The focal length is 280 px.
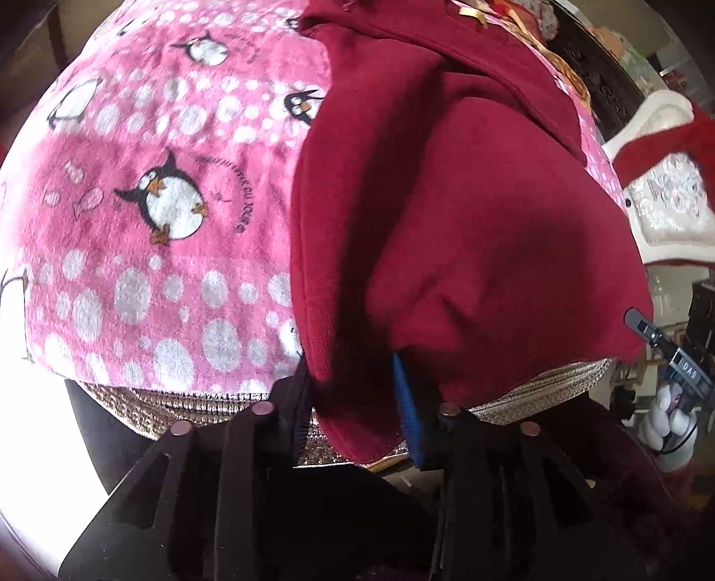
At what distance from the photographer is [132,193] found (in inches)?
3.92

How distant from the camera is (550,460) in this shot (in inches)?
1.98

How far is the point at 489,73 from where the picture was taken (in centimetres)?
18.9

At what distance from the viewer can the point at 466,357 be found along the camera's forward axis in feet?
0.45

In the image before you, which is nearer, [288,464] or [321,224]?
[288,464]

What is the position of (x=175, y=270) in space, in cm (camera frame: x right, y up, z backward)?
(-8.1, 1.0, -10.6)

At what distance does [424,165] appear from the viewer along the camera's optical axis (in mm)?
150

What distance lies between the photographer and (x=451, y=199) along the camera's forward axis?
0.15 meters

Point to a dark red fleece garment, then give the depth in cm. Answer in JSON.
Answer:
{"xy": [468, 215], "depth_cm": 15.1}

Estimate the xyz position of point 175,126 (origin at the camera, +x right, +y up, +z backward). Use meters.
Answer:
(-0.106, 0.098, -0.115)

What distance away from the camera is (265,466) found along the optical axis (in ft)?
0.21

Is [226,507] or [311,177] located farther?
[311,177]

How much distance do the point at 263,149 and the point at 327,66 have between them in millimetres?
108

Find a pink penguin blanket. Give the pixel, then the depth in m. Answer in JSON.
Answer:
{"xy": [147, 188], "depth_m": 0.104}

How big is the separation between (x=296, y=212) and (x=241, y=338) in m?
0.06

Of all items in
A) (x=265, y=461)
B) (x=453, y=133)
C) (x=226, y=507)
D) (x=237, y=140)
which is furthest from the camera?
(x=453, y=133)

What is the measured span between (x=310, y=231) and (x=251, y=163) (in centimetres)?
6.7

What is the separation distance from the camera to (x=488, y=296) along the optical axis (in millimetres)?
147

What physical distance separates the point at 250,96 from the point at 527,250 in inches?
8.43
